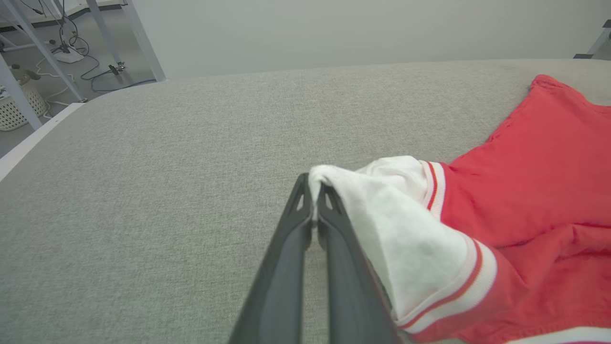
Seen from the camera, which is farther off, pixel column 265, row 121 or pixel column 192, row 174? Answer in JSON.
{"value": "pixel column 265, row 121"}
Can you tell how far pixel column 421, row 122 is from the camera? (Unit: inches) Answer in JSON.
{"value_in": 9.9}
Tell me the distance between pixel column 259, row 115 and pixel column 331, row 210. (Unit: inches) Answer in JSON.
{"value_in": 8.3}
